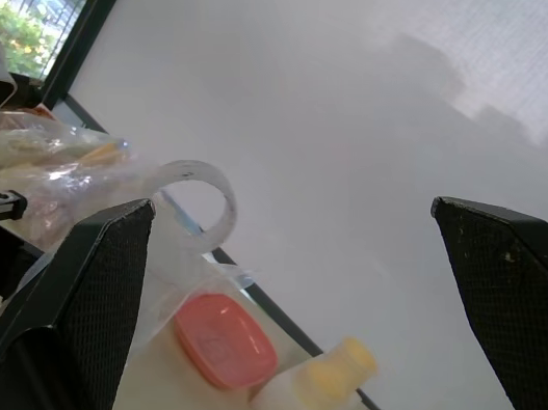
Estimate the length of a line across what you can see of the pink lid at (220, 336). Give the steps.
True size ~ 12.8 cm
Opposite edges: (194, 297), (253, 384)
Size in pixels = sqrt((253 - 194)**2 + (384 - 297)**2) = 105 px
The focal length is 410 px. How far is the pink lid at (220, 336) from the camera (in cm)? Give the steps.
Distance from the camera = focal length * true size / size in pixels = 410 * 12.8 / 105 = 50.0 cm
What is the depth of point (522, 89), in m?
0.554
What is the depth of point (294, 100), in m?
0.688
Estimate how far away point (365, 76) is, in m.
0.640
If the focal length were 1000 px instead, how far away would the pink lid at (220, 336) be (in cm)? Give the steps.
Distance from the camera = focal length * true size / size in pixels = 1000 * 12.8 / 105 = 121.9 cm
